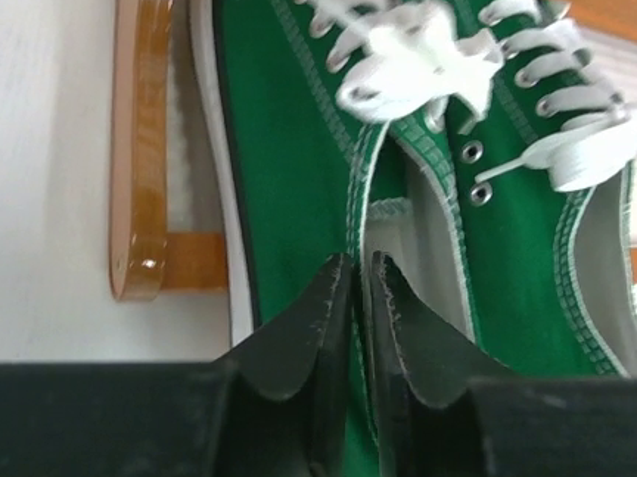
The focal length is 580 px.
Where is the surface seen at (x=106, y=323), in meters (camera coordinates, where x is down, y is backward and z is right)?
(0.028, -0.202, -0.071)

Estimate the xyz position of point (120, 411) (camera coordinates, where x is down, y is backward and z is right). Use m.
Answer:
(0.010, -0.034, -0.011)

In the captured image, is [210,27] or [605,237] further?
[605,237]

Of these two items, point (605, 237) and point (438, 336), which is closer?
point (438, 336)

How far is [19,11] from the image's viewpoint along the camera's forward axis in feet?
0.689

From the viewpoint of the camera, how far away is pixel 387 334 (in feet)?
0.308

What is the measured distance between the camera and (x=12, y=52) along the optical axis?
206 millimetres

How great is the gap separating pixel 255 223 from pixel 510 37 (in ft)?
0.434

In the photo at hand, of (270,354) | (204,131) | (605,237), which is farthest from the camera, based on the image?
(204,131)

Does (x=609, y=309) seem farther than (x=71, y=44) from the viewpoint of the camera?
No

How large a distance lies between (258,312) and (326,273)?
0.049 m

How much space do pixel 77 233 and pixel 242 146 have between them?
7.0cm

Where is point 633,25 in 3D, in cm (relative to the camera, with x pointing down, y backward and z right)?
(-4.7, -12.0, 7.0)

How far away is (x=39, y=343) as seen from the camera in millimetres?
192

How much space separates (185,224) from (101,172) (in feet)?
0.115

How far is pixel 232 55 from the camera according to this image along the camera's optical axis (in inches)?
7.10

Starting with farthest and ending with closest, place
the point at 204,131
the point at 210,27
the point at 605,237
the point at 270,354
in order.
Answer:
the point at 204,131, the point at 605,237, the point at 210,27, the point at 270,354

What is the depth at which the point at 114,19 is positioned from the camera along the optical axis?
0.743 feet

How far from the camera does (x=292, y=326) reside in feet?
0.316

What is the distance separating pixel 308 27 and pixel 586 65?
114mm

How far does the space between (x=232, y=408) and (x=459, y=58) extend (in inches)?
4.84

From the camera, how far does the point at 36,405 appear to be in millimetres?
35

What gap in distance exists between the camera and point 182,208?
221 millimetres
